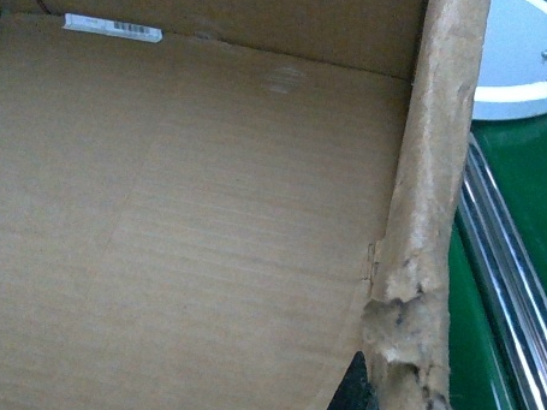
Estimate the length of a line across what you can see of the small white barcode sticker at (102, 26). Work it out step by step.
Actual size ~ 7.0 cm
Edge pixels: (64, 20), (163, 36)
Size in the image = sqrt((163 - 64)**2 + (36 - 20)**2) = 100 px
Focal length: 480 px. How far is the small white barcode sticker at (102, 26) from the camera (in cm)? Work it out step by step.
Distance = focal length * actual size / size in the image = 480 * 7.0 / 100 = 33.6 cm
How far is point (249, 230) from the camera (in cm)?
27.7
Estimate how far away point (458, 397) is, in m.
0.417
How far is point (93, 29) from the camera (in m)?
0.327
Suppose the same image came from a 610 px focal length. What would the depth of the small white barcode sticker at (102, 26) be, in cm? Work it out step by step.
Distance = focal length * actual size / size in the image = 610 * 7.0 / 100 = 42.7 cm
